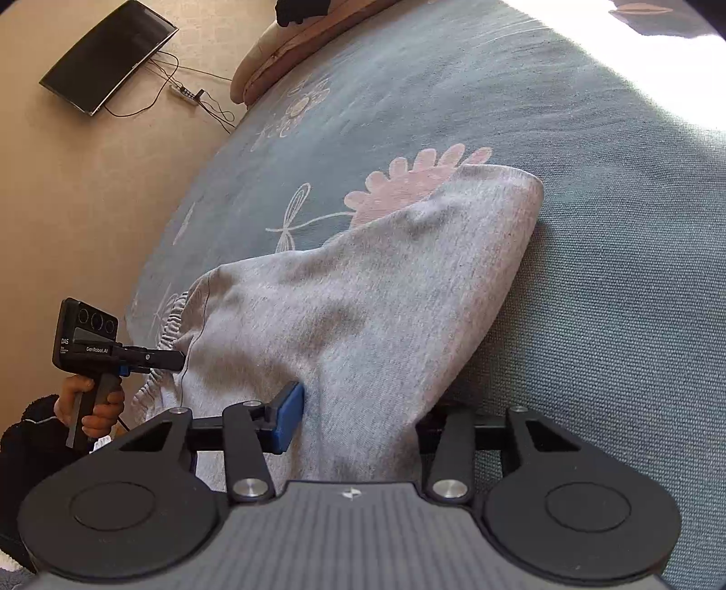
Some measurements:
> What is the distance between the camera and the spot at pixel [577, 336]? A rough figure will do.
0.11 m
> How far back from the lens is the spot at pixel [598, 149]? A rough figure will do.
0.13 m
> I'd like to know the distance between the spot at pixel [443, 110] and the spot at pixel [620, 426]. A rough figure will do.
0.27 m
> Depth-wise, which is further back, the spot at pixel [443, 110] or the spot at pixel [533, 179]?
The spot at pixel [443, 110]
> What's the camera depth reading for the spot at pixel [541, 377]? A rough figure will do.
0.12 m
> What's the z-distance of the spot at pixel [633, 233] from the camera? A rough figure will do.
0.11 m
> In this picture, how far from the camera is the spot at pixel [620, 426]? A rough figure will do.
0.09 m
